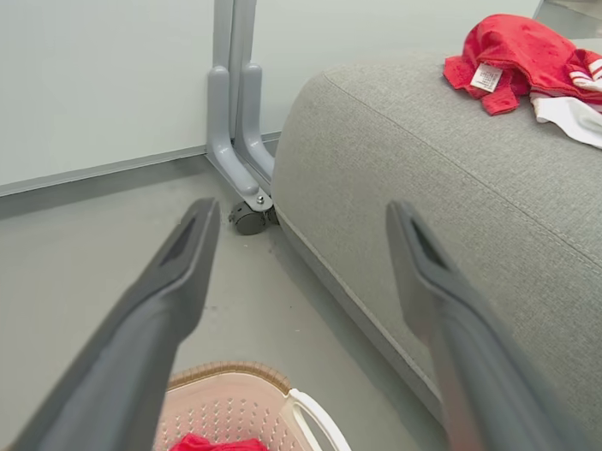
| the basket located at (230, 370) depth (from camera) (centimetres) | 40 |
| distance camera to the spot at (242, 329) (centimetres) | 61 |
| the spot at (239, 198) distance from lens (centimetres) | 81 |
| depth to the spot at (248, 38) (centimetres) | 72 |
